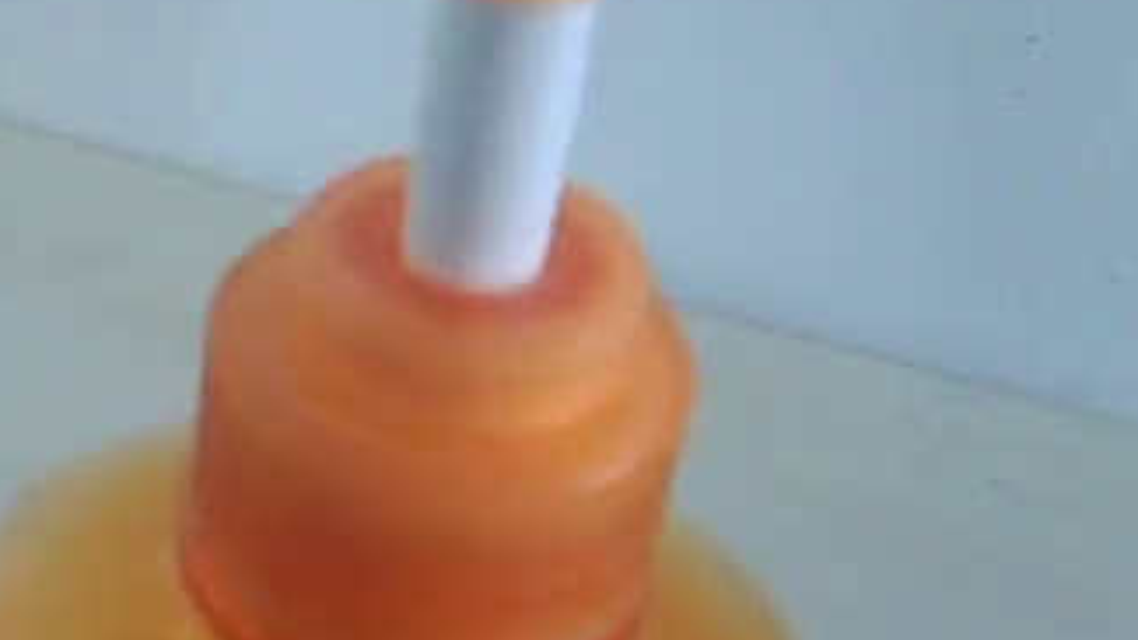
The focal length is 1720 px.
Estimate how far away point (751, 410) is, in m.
0.538
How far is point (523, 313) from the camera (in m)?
0.537
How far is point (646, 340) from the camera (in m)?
0.553
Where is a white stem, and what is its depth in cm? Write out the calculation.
Pixel: (509, 64)
Opposite edges: (420, 123), (569, 150)
Size in pixels = sqrt((569 - 420)^2 + (150 - 123)^2) = 151 px
Real size ≈ 4.8 cm
Depth = focal length * real size / size in pixels = 1720 * 4.8 / 151 = 54.7 cm
